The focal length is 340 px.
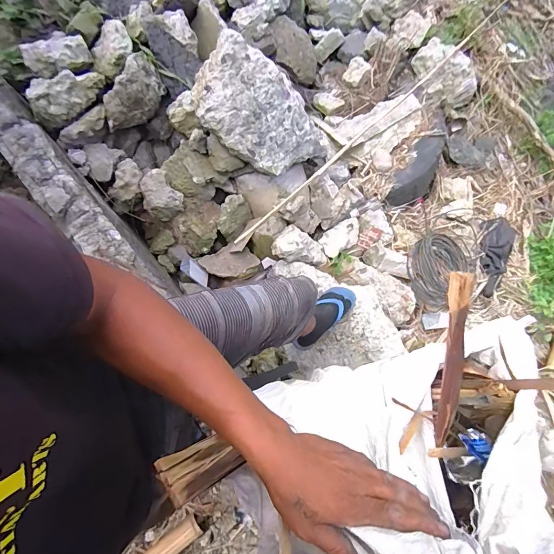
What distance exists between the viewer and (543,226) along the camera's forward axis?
1.872 m

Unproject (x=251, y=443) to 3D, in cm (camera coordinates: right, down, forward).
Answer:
(-2.4, 15.7, 31.6)

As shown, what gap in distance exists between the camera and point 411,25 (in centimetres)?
191.1

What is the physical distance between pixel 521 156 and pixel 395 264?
4.115 feet

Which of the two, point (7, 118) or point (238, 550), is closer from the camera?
point (7, 118)

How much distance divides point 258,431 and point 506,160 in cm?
231.4

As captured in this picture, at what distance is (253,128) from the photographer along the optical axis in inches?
43.11

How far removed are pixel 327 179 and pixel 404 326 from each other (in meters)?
0.702

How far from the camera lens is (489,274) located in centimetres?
170.2

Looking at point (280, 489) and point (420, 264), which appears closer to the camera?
point (280, 489)

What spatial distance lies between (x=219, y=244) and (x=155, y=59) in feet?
2.211

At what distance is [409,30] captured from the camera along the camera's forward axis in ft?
6.248

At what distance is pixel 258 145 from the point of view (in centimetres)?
112.6

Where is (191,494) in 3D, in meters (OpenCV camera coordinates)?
(-0.085, 0.217, 0.335)

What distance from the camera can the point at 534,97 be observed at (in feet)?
6.591

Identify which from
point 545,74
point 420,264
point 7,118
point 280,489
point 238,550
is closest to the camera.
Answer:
point 280,489

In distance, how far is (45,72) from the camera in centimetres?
111.9

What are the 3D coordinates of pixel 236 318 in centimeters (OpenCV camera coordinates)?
(-6.8, 7.0, 57.0)

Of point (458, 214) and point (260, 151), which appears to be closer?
point (260, 151)

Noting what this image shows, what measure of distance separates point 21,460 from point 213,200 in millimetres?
1243

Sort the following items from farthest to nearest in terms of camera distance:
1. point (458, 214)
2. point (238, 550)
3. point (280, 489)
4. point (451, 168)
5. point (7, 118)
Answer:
point (451, 168), point (458, 214), point (238, 550), point (7, 118), point (280, 489)

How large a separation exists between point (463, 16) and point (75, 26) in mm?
2063

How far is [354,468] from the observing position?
324 mm
